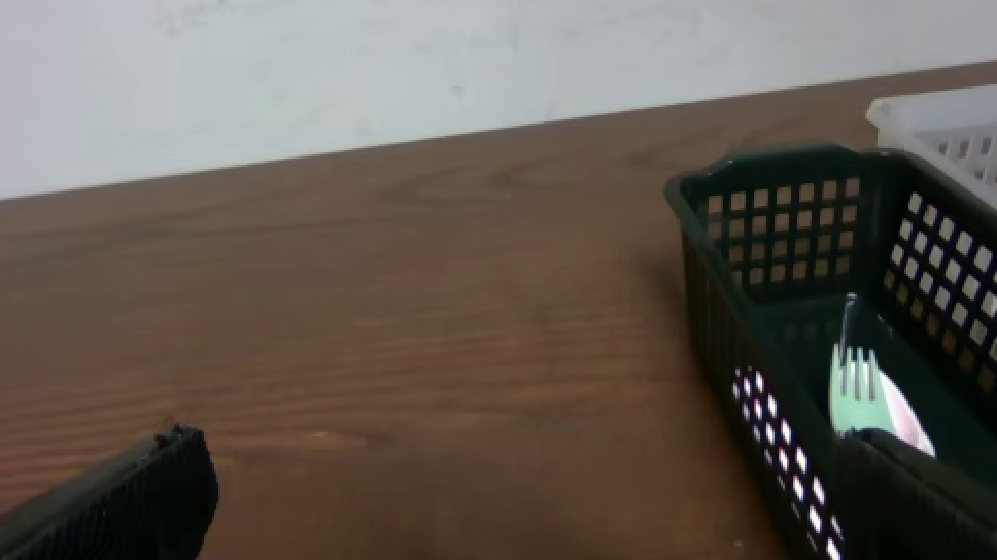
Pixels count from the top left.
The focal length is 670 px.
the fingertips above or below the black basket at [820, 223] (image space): Below
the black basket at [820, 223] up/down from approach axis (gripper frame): Down: 8.2 cm
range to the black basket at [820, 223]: 35.4 cm
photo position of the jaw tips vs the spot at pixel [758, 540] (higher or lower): Higher
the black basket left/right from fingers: Right: 16.2 cm
